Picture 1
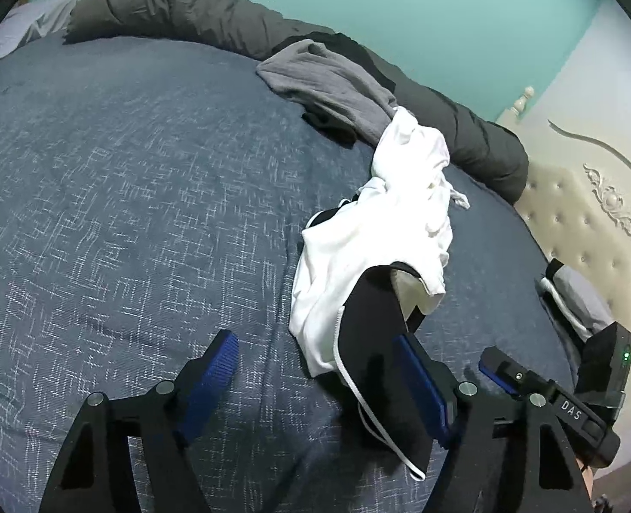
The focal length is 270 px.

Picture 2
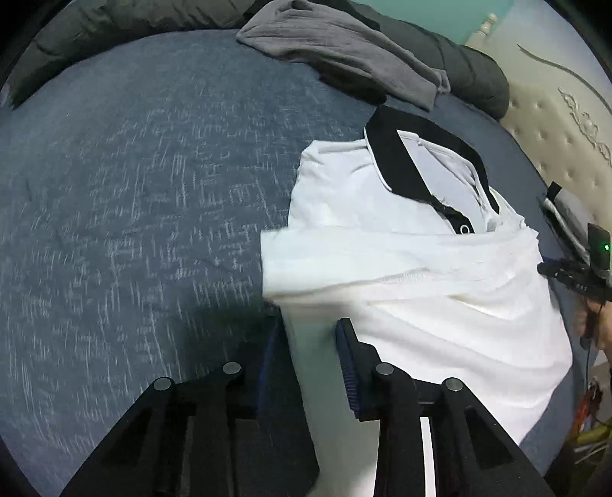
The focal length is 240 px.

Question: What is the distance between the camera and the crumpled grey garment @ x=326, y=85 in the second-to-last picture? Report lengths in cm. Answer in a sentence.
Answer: That's 46.6 centimeters.

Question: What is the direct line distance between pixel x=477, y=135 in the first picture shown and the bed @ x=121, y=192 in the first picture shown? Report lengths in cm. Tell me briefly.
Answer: Around 101.1 centimeters.

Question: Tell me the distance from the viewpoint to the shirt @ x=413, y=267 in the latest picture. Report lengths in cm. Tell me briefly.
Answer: Depth: 14.6 centimeters.

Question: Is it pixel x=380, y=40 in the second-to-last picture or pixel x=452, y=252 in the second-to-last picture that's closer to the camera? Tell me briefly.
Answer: Looks like pixel x=452, y=252 in the second-to-last picture.

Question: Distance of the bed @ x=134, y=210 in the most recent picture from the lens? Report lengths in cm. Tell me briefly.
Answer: Depth: 12.1 centimeters.

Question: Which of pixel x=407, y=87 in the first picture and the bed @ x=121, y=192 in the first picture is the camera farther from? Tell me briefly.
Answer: Probably pixel x=407, y=87 in the first picture.

